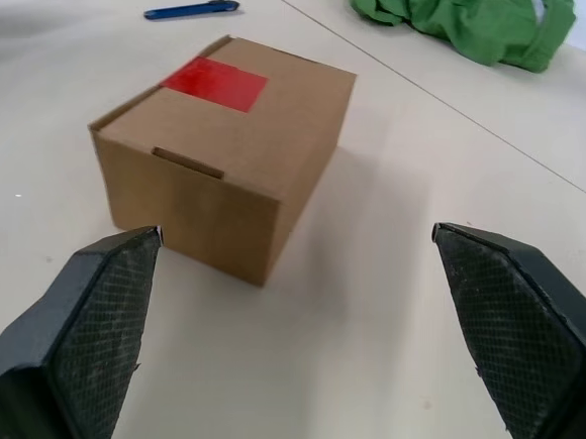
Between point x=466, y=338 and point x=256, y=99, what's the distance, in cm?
17 centimetres
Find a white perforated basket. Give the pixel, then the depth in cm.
not visible
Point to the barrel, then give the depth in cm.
not in frame
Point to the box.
x=226, y=147
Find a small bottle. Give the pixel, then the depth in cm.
not found
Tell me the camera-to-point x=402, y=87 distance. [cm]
40 centimetres
